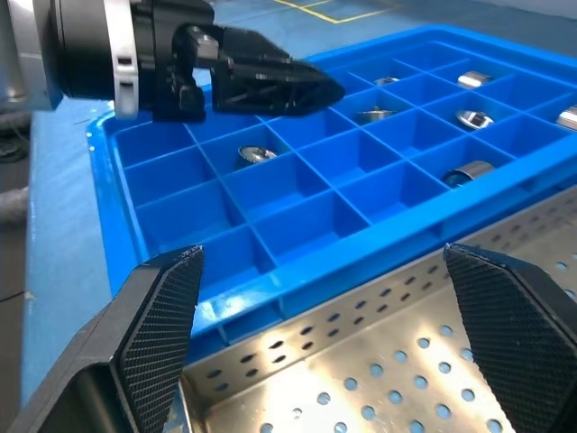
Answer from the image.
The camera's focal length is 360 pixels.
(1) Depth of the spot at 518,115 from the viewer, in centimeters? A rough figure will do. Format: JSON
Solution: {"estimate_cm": 26}
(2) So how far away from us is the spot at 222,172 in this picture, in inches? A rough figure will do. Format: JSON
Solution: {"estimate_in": 11}
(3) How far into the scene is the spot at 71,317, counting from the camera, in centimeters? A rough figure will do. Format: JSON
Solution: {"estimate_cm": 22}
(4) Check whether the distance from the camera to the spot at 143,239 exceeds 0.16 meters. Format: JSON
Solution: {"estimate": true}
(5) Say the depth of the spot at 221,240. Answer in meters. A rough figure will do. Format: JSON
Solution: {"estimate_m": 0.20}
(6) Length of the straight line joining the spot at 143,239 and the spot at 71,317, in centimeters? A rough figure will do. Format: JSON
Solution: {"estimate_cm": 8}
